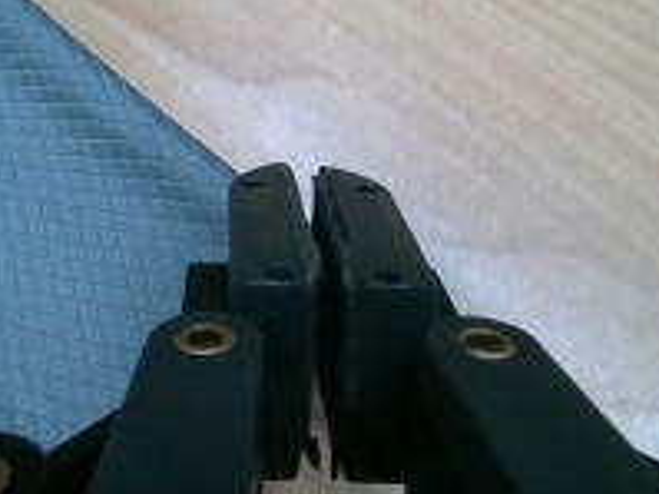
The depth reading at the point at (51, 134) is 125 mm.
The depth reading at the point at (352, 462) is 77 mm.
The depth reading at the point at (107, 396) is 97 mm.
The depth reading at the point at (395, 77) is 137 mm.
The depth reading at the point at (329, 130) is 132 mm.
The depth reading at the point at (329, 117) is 133 mm.
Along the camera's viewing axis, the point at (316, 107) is 133 mm out.
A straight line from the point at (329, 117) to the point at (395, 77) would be 16 mm long.
